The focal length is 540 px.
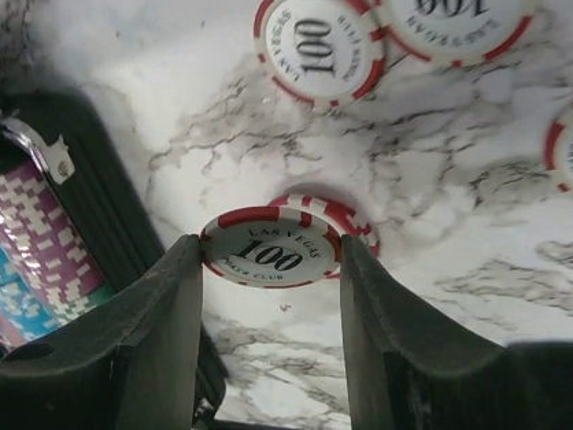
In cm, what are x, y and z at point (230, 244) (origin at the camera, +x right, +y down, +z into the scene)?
(-1.4, 0.7, 14.1)

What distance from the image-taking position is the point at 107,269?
23.2cm

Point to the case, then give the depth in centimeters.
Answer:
(61, 199), 20.6 centimeters

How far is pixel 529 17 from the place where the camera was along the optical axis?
12.4cm

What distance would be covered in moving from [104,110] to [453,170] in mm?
137

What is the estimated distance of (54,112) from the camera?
200 mm

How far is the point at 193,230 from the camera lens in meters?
0.245

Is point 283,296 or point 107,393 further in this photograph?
point 283,296

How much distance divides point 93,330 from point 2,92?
6.60 inches

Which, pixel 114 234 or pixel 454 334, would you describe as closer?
pixel 454 334

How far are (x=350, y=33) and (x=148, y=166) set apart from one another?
0.115 metres

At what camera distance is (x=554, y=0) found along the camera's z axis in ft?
0.398

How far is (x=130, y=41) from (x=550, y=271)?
16.2cm

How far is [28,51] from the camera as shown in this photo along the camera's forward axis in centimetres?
21.1

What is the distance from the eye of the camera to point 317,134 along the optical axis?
0.179m

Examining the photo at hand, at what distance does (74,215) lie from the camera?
21.2 centimetres

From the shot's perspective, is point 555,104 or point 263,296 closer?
point 555,104

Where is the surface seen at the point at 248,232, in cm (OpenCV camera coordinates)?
(-0.9, 0.4, 13.6)
